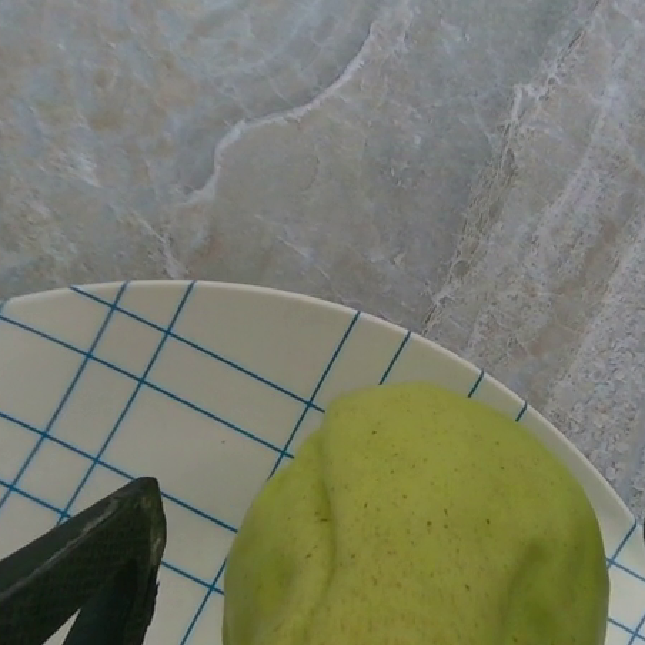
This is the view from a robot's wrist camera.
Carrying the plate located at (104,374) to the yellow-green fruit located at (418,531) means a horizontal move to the right in the frame.
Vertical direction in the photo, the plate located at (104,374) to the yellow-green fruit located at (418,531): down.
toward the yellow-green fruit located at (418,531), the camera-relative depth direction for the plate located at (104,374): closer
